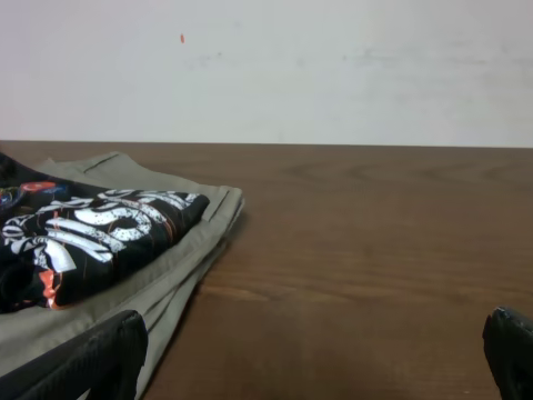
The direction from the T-shirt located at x=59, y=235 to the fabric located at x=7, y=339 in the image: down or up?
down

Should the gripper move right or left so that it ends up farther from the T-shirt located at x=59, y=235?
right

Do the jaws appear to the left of the fabric located at x=7, y=339?
No

